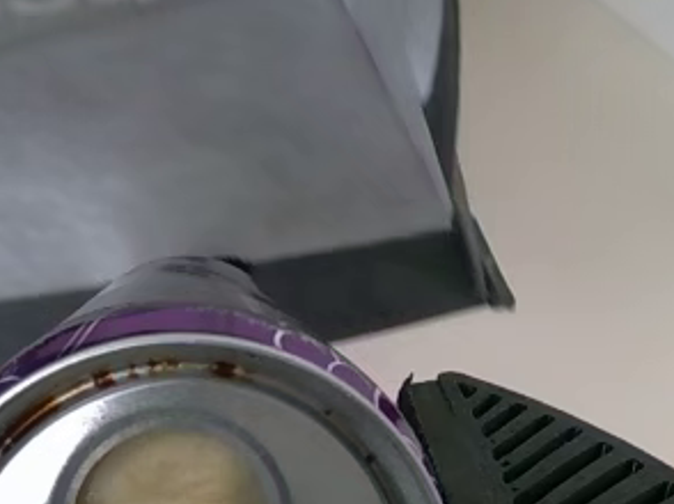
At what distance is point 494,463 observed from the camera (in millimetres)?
97

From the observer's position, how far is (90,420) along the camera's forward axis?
8.4cm

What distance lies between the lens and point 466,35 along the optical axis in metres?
0.479

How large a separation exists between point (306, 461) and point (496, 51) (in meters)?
0.416

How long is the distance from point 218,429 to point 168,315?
1.2cm

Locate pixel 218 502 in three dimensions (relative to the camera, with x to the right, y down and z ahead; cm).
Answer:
(-1.2, 2.5, 8.6)

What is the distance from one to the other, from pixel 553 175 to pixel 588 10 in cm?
9.6

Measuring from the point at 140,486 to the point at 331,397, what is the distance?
0.068ft

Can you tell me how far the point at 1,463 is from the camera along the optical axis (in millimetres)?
84

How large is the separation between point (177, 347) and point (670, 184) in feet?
1.380

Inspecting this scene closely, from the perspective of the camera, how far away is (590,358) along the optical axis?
0.430 meters

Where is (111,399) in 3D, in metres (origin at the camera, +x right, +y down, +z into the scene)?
(-0.022, 0.014, 0.085)

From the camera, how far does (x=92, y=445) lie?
8.5 centimetres

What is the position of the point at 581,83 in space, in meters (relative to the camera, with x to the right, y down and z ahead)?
(0.122, -0.084, 0.477)

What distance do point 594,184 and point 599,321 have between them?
0.230ft

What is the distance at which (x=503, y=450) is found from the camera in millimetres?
102

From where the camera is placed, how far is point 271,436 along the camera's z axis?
0.088m

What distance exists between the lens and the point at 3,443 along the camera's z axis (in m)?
0.084
